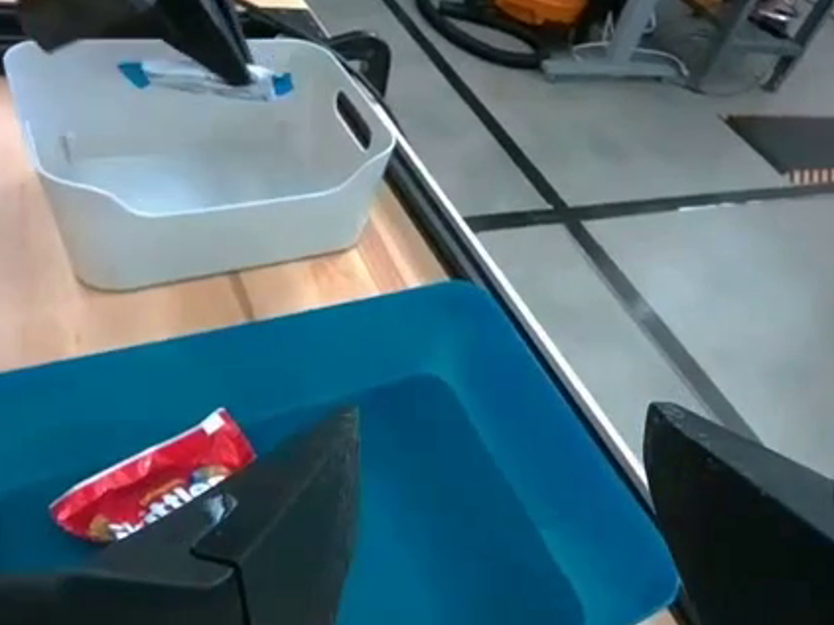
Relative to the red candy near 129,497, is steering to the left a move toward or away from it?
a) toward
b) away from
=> a
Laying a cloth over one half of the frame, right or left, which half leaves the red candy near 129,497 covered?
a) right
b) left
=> b
